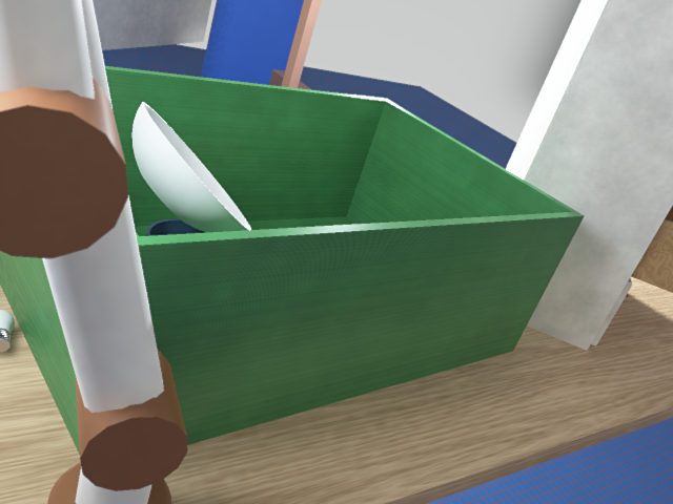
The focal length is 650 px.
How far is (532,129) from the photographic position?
108.6 centimetres

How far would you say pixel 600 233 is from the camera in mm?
921

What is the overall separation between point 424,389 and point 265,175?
41.4 cm

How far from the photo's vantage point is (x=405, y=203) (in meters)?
1.046

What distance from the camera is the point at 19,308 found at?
0.659 meters

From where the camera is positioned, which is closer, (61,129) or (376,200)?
(61,129)

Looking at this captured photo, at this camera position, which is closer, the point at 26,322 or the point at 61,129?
the point at 61,129

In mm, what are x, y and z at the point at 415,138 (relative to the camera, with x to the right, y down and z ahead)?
(125, -179, 1019)

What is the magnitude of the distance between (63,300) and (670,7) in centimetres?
78.3

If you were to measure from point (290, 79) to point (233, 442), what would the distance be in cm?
170.9

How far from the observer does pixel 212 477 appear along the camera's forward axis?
1.870ft

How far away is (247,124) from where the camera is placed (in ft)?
3.032

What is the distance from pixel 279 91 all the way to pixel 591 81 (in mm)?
423

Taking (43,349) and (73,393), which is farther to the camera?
(43,349)

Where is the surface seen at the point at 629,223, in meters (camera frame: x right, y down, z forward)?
(0.409, -0.040, 0.906)

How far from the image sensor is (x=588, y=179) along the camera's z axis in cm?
89.8

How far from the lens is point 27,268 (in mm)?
626
